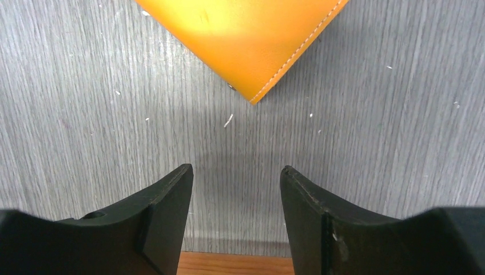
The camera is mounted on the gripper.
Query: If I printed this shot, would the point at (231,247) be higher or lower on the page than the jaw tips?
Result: lower
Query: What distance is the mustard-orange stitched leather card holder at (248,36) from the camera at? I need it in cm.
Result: 11 centimeters
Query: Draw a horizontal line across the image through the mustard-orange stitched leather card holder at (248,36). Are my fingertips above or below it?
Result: below
